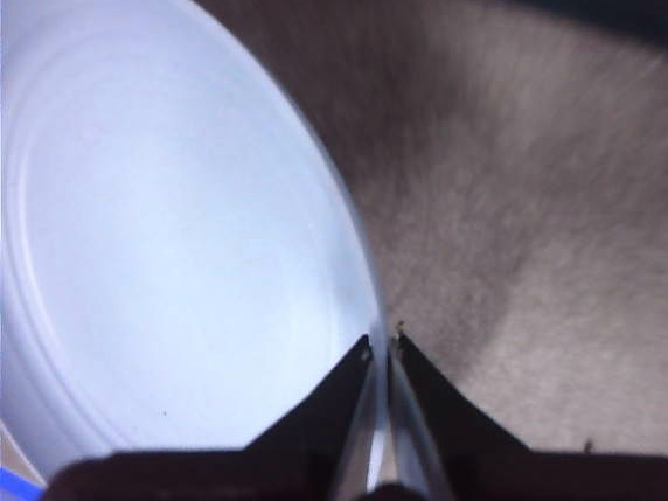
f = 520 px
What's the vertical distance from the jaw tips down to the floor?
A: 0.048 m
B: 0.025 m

A

